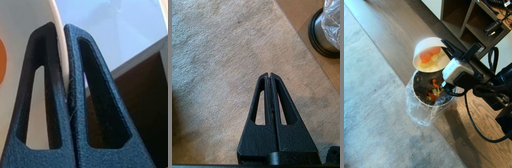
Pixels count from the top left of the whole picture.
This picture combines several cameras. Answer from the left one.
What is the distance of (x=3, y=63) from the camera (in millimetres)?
152

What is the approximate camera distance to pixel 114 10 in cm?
67.5

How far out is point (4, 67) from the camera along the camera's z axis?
0.153 m

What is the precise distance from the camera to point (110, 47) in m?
0.629

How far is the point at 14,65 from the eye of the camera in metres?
0.153

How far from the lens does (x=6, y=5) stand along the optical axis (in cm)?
14.1

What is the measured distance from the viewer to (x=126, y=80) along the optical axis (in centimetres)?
56.2

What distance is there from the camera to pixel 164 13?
0.529 meters

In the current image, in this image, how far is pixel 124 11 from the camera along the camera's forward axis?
638 millimetres
